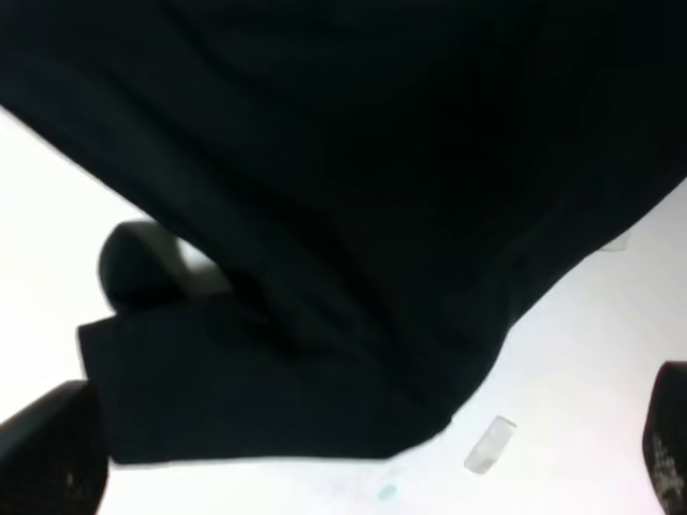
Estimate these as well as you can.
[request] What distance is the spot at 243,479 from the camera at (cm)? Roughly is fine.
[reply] 31 cm, roughly.
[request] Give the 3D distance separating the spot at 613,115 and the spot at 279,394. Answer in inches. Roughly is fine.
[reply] Around 7 in, point to point.
